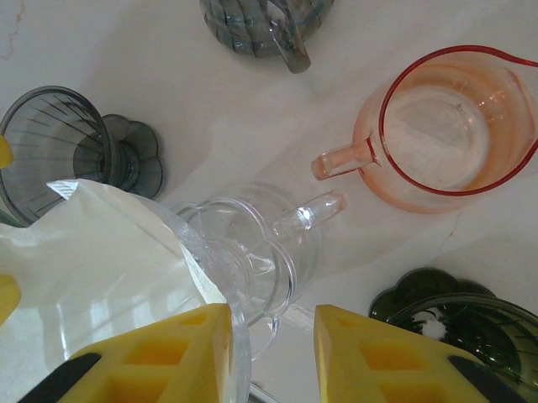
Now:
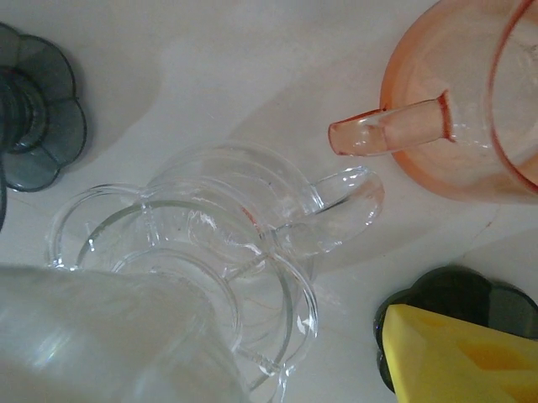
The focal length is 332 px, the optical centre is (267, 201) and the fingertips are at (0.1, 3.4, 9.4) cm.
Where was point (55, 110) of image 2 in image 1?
[144, 165]
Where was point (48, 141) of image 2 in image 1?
[138, 185]
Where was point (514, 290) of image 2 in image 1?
[478, 285]
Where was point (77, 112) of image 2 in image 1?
[158, 166]
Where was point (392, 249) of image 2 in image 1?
[377, 255]
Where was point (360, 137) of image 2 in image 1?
[323, 164]
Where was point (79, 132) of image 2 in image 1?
[158, 178]
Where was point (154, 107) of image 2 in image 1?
[206, 160]
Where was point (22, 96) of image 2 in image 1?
[127, 156]
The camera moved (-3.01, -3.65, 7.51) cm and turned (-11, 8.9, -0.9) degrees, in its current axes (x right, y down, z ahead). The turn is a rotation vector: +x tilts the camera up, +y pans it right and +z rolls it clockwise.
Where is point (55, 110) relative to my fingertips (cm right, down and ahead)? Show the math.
In image 1: (144, 165)
Lens distortion: small, but there's too little parallax to triangulate reliably
Depth by eye: about 19.0 cm
Right of the camera: about -12.3 cm
Down from the camera: about -5.3 cm
From the fingertips = (right, down, depth) - fingertips = (-12.3, -5.3, 19.0) - (0.1, 3.4, 9.4) = (-12.4, -8.7, 9.6) cm
Between the fingers? no
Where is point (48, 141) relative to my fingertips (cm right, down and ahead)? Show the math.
In image 1: (138, 185)
Lens distortion: small
Corrected for the turn = (138, 185) rotated by (11, -8.9, 0.9) degrees = (70, 113)
Shift in y = 113 - 141 = -28 px
Pixels from centre = 113 - 201 = -88 px
Depth = (focal length * move down - pixels from centre * move ahead) / shift = (332 * (-3.65) - (-88) * 7.51) / (-28) = (-1211.8 - (-660.88)) / (-28) = -550.92 / (-28) = 19.7 cm
Right of the camera: about -13.2 cm
Down from the camera: about -3.6 cm
From the fingertips = (right, down, depth) - fingertips = (-13.2, -3.6, 19.7) - (0.1, 3.4, 9.4) = (-13.3, -7.0, 10.3) cm
Between the fingers? no
